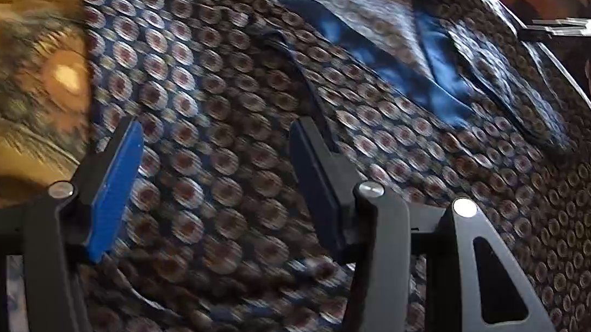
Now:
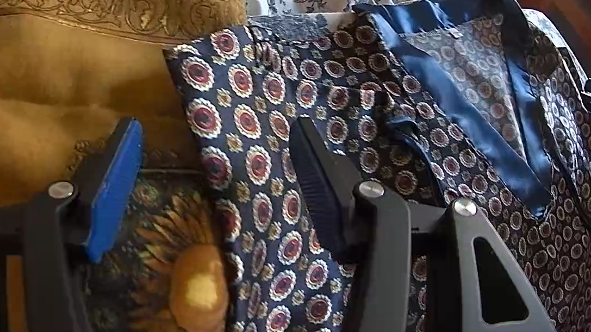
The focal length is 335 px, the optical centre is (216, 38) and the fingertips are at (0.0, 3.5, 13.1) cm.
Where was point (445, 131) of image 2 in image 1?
[327, 51]
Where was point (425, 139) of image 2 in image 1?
[303, 54]
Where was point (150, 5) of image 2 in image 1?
out of view
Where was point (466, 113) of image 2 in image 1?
[356, 42]
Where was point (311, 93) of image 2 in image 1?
[184, 29]
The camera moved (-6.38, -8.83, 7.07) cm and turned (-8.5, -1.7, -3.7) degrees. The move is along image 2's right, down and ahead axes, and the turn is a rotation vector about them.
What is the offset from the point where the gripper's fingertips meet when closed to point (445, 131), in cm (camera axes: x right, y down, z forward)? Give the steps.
Match in image 1: (327, 51)
Lens distortion: too large to triangulate
Depth by eye ≈ 18.5 cm
Right of the camera ≈ 15.8 cm
Down from the camera ≈ 6.4 cm
From the fingertips = (right, down, depth) − fingertips = (15.8, 6.4, 18.5) − (0.0, 3.5, 13.1) = (15.8, 2.9, 5.4) cm
Between the fingers? no
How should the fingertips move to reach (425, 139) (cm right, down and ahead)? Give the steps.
Match in image 1: (303, 54)
Lens distortion: too large to triangulate
Depth by eye ≈ 18.1 cm
Right of the camera ≈ 13.7 cm
Down from the camera ≈ 6.6 cm
From the fingertips = (right, down, depth) − fingertips = (13.7, 6.6, 18.1) − (0.0, 3.5, 13.1) = (13.7, 3.1, 5.0) cm
Between the fingers? no
